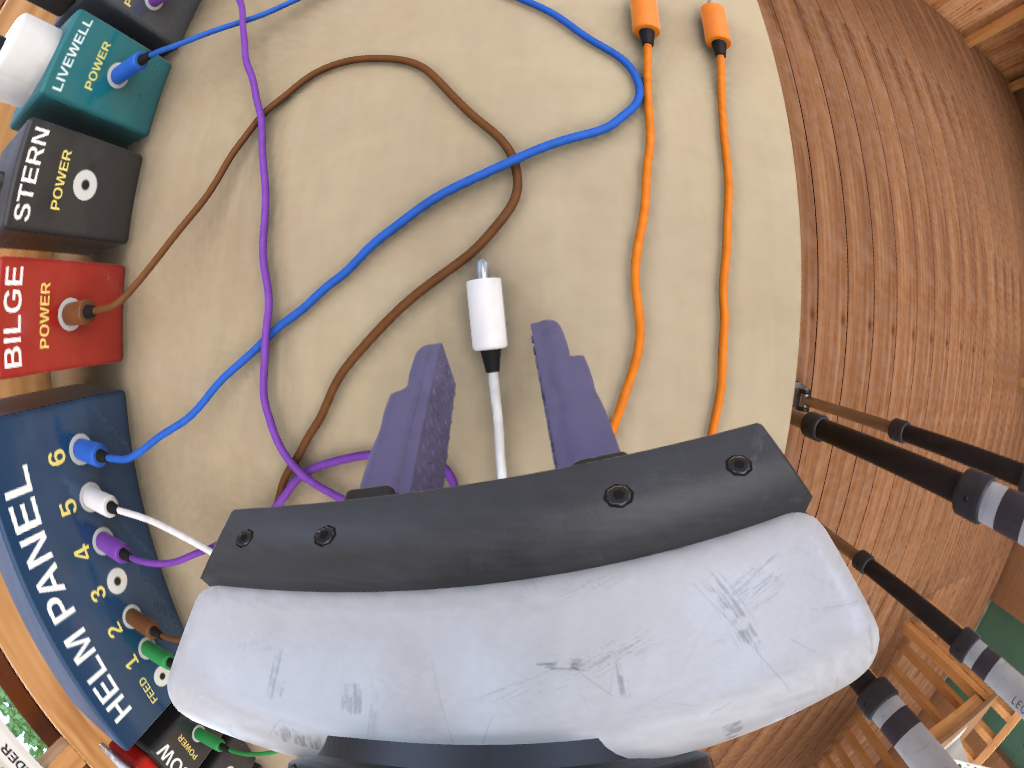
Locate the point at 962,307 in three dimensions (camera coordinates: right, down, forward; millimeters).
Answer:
(1887, -320, 895)

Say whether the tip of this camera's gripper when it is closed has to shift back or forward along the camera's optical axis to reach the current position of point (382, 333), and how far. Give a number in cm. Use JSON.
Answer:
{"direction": "forward", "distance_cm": 3.1}

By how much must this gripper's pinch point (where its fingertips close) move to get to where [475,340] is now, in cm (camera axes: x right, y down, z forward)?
(-0.8, -0.7, 1.7)

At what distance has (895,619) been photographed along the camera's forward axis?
109.3 centimetres

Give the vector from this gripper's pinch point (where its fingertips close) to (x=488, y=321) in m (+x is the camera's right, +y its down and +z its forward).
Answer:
(-0.002, -0.015, 0.013)

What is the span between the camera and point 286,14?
0.517ft

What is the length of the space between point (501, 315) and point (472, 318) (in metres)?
0.01

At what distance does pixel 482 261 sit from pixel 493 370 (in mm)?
47

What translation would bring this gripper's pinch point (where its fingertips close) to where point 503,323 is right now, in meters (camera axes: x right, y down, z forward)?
(0.004, -0.015, 0.018)

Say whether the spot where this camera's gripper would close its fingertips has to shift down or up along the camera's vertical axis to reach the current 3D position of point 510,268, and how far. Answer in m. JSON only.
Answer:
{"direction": "up", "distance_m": 0.041}

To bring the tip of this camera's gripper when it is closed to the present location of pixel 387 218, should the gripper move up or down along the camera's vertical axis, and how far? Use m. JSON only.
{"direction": "up", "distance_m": 0.068}

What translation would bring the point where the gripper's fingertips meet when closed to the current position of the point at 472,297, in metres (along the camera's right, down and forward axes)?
(-0.009, -0.025, 0.014)

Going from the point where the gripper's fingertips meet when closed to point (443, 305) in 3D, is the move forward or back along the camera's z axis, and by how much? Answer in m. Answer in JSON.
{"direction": "forward", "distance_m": 0.028}

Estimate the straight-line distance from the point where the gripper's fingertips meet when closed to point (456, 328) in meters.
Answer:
0.04

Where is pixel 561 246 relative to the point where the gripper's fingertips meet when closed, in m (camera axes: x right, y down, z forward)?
(0.030, -0.051, 0.022)

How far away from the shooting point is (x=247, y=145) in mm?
172

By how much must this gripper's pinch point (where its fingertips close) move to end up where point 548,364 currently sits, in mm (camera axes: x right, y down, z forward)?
(19, 5, -33)

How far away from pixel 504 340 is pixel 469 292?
0.083 feet

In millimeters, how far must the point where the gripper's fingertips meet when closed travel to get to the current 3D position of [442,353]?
19

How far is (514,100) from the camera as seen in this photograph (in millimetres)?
165
